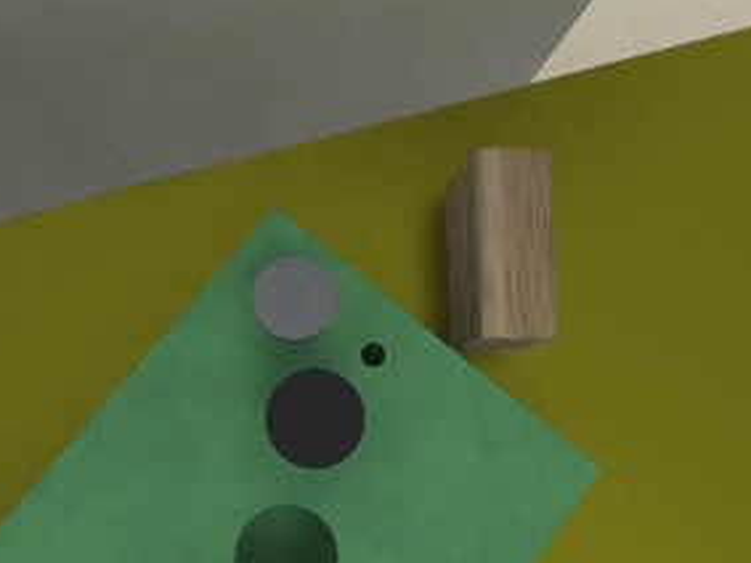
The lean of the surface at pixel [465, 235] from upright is 1°.
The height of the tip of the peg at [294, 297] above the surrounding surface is 10 millimetres.
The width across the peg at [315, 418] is 39 millimetres.
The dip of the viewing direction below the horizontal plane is 75°.
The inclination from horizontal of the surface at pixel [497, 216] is 0°.
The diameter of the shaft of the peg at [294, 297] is 35 millimetres.
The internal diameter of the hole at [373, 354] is 11 millimetres.
